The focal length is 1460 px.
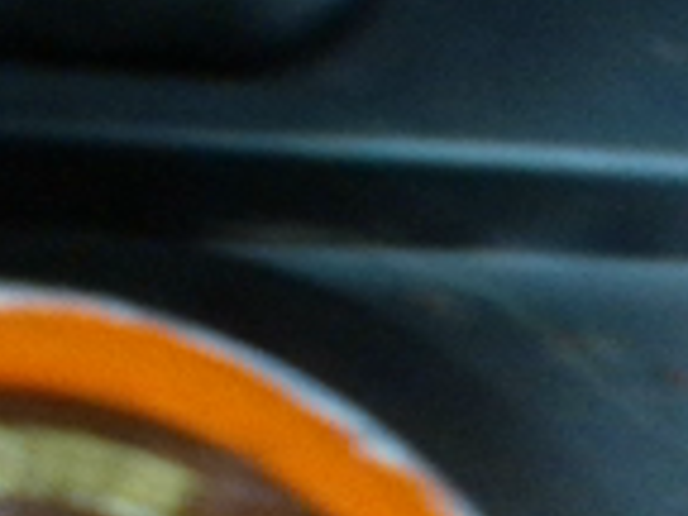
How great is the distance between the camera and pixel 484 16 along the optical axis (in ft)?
0.210

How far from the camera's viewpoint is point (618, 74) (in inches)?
2.53

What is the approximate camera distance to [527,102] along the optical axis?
6.3 centimetres

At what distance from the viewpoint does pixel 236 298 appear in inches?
2.64

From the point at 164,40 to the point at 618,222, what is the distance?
2.2 centimetres

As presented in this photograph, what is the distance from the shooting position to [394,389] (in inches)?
2.65

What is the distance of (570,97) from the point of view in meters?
0.064

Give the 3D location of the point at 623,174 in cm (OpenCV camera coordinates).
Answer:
(1.2, -0.4, 6.4)

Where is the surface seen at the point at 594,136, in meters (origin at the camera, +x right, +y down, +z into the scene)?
(0.011, -0.005, 0.064)

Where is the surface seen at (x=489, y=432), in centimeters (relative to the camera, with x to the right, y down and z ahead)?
(0.7, 0.8, 6.8)

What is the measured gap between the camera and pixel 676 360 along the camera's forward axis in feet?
0.230

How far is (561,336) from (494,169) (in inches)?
0.42

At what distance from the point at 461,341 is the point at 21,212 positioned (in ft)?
0.069

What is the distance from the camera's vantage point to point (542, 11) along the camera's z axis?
0.065 meters

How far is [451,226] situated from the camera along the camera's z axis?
6.7 centimetres
